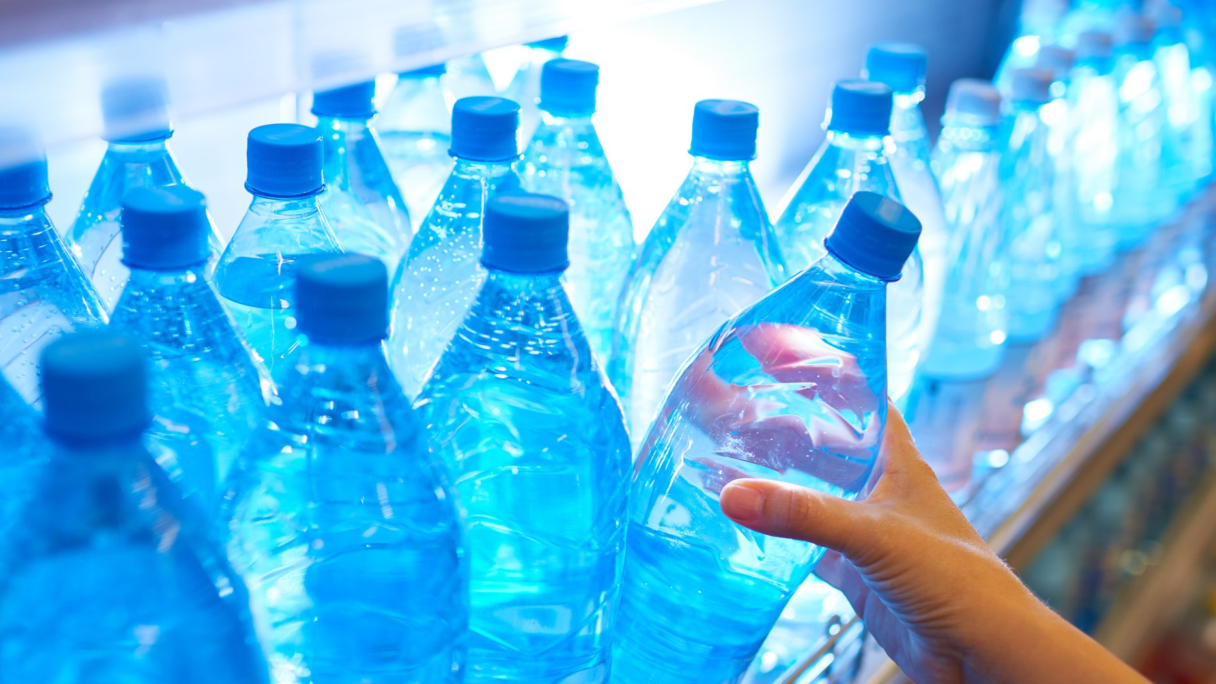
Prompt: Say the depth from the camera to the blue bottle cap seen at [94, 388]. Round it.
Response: 40cm

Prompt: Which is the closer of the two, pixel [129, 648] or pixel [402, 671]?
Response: pixel [129, 648]

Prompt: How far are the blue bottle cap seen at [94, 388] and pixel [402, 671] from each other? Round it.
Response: 15cm

